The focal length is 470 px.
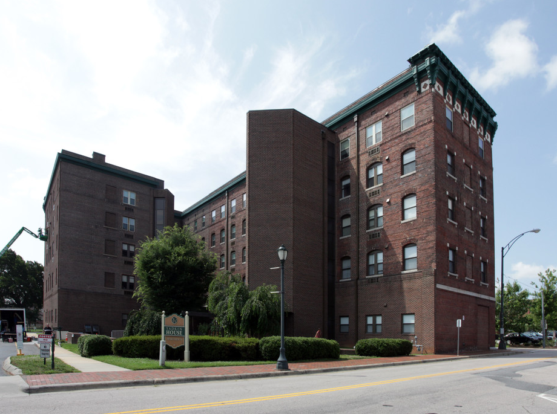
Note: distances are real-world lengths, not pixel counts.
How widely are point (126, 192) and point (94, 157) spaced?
17.2ft

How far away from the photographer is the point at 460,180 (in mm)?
34484

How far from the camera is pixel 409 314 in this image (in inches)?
1222

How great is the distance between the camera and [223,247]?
5215cm

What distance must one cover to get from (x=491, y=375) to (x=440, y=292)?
13.7 m

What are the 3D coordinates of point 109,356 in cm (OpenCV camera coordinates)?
(-779, 694, 2190)

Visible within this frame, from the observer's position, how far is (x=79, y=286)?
159ft

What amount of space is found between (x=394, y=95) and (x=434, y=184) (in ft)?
26.2

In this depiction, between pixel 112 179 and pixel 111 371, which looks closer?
pixel 111 371

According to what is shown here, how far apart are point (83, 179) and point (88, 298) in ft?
41.7

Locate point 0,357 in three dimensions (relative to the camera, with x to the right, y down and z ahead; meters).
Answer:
(-13.02, 7.07, 22.20)

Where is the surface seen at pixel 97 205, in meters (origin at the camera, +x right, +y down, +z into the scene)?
(-19.67, -0.20, 51.42)

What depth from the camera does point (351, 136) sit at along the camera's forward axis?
3854 cm

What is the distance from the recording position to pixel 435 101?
32.0 metres

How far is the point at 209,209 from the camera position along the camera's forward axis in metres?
57.4

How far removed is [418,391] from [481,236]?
92.2ft

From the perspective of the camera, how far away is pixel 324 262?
36.8m

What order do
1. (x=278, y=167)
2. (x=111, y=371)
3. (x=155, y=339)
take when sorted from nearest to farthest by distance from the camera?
1. (x=111, y=371)
2. (x=155, y=339)
3. (x=278, y=167)

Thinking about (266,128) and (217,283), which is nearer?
(217,283)

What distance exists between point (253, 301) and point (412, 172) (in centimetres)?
1422

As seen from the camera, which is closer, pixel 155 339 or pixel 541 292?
pixel 155 339

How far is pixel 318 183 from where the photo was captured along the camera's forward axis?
37582 millimetres

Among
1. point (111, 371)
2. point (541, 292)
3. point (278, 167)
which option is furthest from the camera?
point (541, 292)
